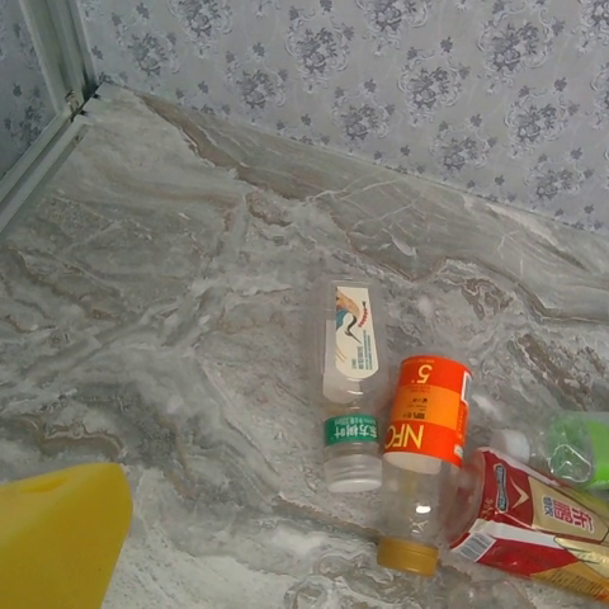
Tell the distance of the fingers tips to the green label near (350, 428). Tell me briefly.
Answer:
Estimated at 263 millimeters.
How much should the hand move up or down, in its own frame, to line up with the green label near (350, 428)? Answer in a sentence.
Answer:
The gripper should go 157 millimeters down.
